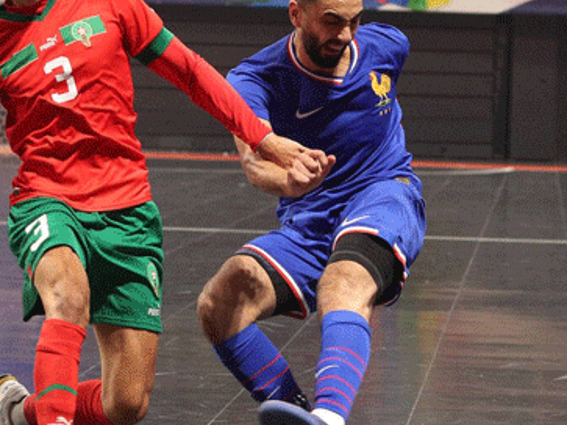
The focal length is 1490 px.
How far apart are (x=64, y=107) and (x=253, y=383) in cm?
121

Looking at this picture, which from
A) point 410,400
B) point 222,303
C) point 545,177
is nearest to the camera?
point 222,303

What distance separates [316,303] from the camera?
501cm

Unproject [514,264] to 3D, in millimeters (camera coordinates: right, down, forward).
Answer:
(1785, 405, 11587)

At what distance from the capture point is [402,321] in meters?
8.72

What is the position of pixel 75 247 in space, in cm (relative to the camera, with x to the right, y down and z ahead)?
(-60, 10, 427)

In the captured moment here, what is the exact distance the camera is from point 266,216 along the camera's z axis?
582 inches

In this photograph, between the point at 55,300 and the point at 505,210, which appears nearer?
the point at 55,300

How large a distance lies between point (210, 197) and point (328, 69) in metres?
11.7

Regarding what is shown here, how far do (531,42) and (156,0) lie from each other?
6.46m

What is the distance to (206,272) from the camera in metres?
10.6

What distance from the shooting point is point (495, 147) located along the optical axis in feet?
85.6

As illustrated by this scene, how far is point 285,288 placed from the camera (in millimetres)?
4958

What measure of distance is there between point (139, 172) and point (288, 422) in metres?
0.95

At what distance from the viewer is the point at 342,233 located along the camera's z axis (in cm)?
487

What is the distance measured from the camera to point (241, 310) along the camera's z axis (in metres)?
4.91

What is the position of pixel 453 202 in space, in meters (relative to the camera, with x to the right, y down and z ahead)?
(1.93, -0.12, 17.00)

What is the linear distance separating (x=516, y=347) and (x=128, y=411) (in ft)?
12.4

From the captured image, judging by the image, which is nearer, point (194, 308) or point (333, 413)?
point (333, 413)

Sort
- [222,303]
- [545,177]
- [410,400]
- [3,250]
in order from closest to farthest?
1. [222,303]
2. [410,400]
3. [3,250]
4. [545,177]

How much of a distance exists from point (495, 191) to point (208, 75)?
1478 centimetres

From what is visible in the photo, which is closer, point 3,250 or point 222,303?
point 222,303

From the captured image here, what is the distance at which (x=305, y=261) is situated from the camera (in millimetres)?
5040
